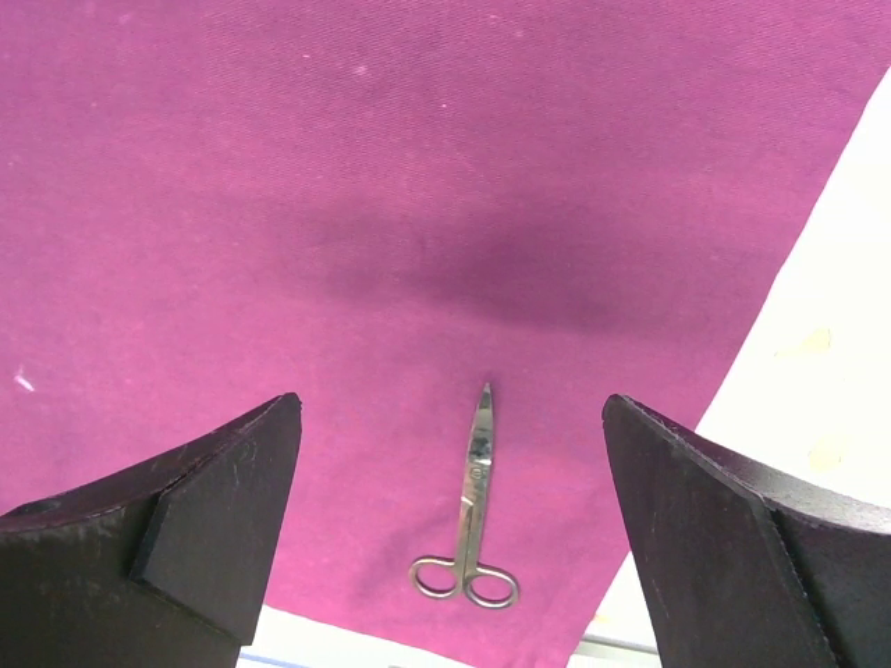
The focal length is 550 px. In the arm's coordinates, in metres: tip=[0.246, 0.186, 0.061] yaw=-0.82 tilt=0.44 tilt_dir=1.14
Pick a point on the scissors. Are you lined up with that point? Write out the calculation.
Scissors: pixel (471, 515)
Going straight down, the gripper lands at: (478, 329)
Offset right in the picture: about -0.002 m
Offset up in the picture: about -0.092 m
Picture right, in the arm's axes = (cos(yaw), sin(yaw)) = (cos(-0.82), sin(-0.82)) = (0.682, -0.731)
Picture up, in the arm's axes = (-sin(yaw), cos(yaw)) = (0.731, 0.682)
Move = offset right * picture right + offset up * picture up = -0.002 * (0.682, -0.731) + (-0.092) * (0.731, 0.682) = (-0.069, -0.061) m
Goal = tip + move = (0.246, 0.186) + (-0.069, -0.061) = (0.177, 0.125) m
Distance to move = sqrt((-0.069)^2 + (-0.061)^2) = 0.092 m
Lined up (within 0.02 m)? 0.092 >= 0.02, so no
